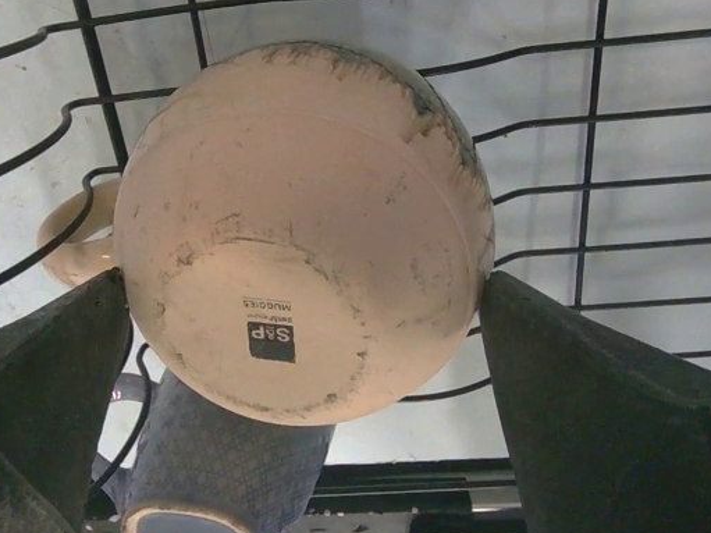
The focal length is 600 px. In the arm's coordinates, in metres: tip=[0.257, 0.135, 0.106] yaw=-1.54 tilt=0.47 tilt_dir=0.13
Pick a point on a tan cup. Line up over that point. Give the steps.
Tan cup: at (305, 191)
Spot straight below the gripper: (303, 285)
Offset right in the picture ≈ 0.001 m
Offset up in the picture ≈ 0.030 m
Picture right, in the arm's axes = (cos(yaw), sin(yaw)) = (cos(-1.54), sin(-1.54)) = (0.031, -1.000)
Picture up, in the arm's axes = (-sin(yaw), cos(yaw)) = (1.000, 0.031)
Move = offset right × picture right + offset up × picture up = 0.001 × (0.031, -1.000) + 0.030 × (1.000, 0.031) = (0.030, 0.000) m
New position = tip + move = (0.257, 0.135) + (0.030, 0.000) = (0.287, 0.135) m
Length of the move = √(0.030² + 0.000²) = 0.030 m
Lined up already (within 0.02 m)? 0.030 ≥ 0.02, so no
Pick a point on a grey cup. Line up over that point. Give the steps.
Grey cup: at (223, 475)
Spot straight below the gripper: (303, 285)
Offset right in the picture ≈ -0.023 m
Offset up in the picture ≈ -0.062 m
Picture right, in the arm's axes = (cos(yaw), sin(yaw)) = (cos(-1.54), sin(-1.54)) = (0.031, -1.000)
Picture up, in the arm's axes = (-sin(yaw), cos(yaw)) = (1.000, 0.031)
Move = offset right × picture right + offset up × picture up = -0.023 × (0.031, -1.000) + (-0.062) × (1.000, 0.031) = (-0.063, 0.021) m
New position = tip + move = (0.257, 0.135) + (-0.063, 0.021) = (0.194, 0.156) m
Length of the move = √((-0.063)² + 0.021²) = 0.066 m
Lined up already (within 0.02 m)? 0.066 ≥ 0.02, so no
